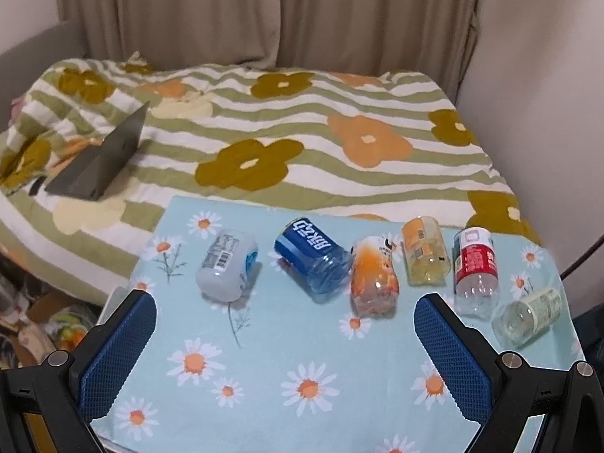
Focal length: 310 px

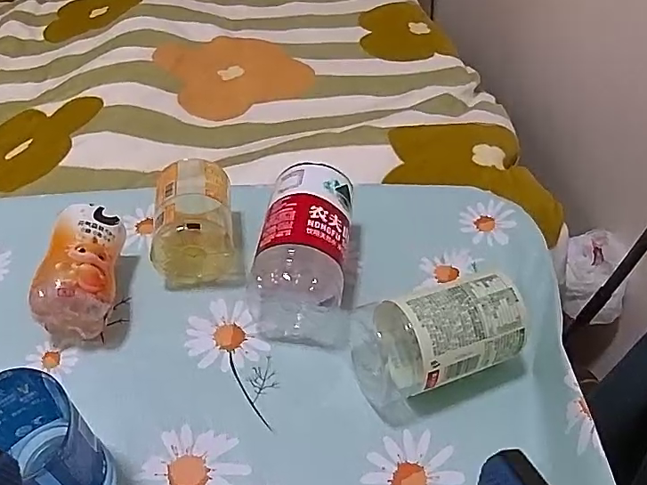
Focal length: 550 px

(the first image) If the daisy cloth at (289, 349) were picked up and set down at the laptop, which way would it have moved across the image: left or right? left
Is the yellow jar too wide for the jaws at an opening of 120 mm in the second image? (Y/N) N
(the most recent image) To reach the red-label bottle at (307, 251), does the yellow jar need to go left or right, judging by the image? right
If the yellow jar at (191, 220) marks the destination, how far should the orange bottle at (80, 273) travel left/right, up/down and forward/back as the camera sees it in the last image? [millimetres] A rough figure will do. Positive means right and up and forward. (+72, +38, +22)
